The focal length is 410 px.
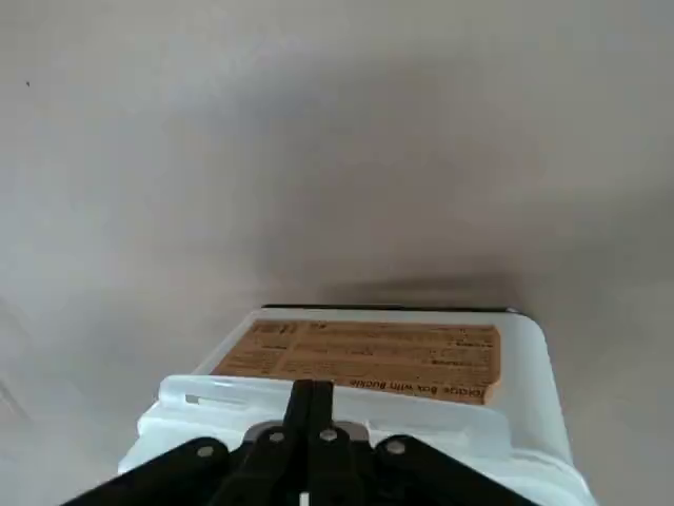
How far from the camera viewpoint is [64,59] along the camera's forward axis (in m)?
0.257

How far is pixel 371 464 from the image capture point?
0.103 meters

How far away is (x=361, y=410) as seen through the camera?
0.171m

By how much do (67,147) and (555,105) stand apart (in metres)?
0.313

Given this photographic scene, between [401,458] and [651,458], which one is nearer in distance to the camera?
[401,458]

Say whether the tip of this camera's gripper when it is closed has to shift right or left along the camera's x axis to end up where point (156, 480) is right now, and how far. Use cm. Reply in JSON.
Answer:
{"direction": "left", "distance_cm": 3.3}

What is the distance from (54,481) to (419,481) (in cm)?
76.7

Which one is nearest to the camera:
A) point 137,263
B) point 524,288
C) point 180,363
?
point 524,288

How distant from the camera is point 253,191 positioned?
259mm

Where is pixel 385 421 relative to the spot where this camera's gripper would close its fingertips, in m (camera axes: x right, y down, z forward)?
(0.028, 0.013, 0.009)

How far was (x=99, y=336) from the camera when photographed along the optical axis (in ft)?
1.289

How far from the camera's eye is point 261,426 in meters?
0.157

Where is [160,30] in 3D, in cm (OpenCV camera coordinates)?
(-10.0, -12.7, 22.8)

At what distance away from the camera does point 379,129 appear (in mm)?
216

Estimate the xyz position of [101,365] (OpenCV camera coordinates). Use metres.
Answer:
(-0.244, 0.114, 0.418)

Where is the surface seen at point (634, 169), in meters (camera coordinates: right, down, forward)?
(0.137, -0.040, 0.187)

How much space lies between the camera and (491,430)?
15.7 cm

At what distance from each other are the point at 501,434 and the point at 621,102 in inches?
5.91

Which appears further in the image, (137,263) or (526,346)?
(137,263)

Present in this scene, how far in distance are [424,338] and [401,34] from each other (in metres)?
0.156

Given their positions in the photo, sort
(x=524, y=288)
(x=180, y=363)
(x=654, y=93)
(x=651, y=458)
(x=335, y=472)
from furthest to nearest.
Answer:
(x=180, y=363), (x=651, y=458), (x=524, y=288), (x=654, y=93), (x=335, y=472)

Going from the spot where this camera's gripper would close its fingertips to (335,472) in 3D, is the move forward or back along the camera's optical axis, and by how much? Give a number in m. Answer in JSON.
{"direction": "back", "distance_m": 0.069}

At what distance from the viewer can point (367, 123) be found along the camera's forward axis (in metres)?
0.217

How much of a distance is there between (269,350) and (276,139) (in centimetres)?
12.2

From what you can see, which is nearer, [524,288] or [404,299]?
[524,288]

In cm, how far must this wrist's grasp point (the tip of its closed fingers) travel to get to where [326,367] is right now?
5.7

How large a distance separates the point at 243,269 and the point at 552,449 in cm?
21.4
